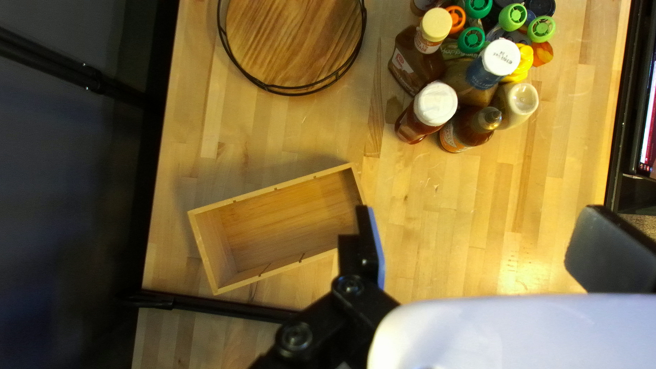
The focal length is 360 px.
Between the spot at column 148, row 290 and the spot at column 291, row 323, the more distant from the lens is the spot at column 148, row 290.
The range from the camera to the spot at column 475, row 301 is 8.0 cm.
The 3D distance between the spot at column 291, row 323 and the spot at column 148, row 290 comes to 62.3 cm.
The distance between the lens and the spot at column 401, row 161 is 61.4 cm.
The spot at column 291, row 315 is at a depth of 60.4 cm.
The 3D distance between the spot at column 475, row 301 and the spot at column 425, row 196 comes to 55.0 cm.
